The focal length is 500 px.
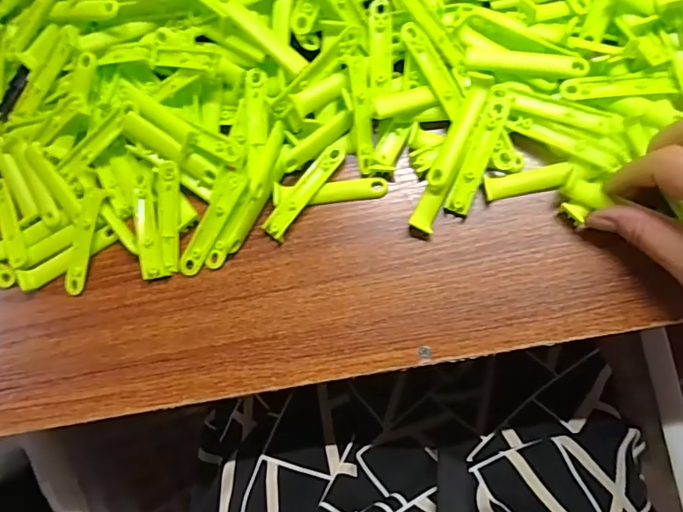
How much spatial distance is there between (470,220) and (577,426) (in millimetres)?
224

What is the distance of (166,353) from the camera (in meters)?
0.334

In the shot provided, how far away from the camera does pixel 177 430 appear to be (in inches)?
30.89

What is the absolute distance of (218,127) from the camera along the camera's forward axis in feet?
1.162

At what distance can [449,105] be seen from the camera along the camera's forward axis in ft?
1.068

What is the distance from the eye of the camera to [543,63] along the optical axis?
31.7 cm

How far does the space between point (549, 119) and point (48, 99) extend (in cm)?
35.7

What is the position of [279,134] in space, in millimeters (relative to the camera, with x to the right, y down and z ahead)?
(-42, -82, 336)

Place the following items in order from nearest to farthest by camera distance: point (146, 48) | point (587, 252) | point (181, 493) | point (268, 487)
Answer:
point (587, 252) < point (146, 48) < point (268, 487) < point (181, 493)

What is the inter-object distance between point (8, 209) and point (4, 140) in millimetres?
55

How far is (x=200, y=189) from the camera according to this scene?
0.350 meters

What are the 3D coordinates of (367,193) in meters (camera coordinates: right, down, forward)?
(0.018, -0.043, 0.338)

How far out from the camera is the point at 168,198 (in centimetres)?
34.6

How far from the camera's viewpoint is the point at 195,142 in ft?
1.114

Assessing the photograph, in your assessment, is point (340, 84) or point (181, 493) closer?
point (340, 84)

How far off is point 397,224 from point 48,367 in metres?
0.258

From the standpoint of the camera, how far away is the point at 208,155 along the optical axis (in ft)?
1.119

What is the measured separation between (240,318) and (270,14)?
20.7 cm

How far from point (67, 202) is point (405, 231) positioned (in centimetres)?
24.2

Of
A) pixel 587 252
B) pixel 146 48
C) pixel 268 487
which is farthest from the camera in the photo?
pixel 268 487

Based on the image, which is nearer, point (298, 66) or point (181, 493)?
point (298, 66)

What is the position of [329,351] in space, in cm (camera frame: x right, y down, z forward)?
(-0.8, 6.2, 32.2)
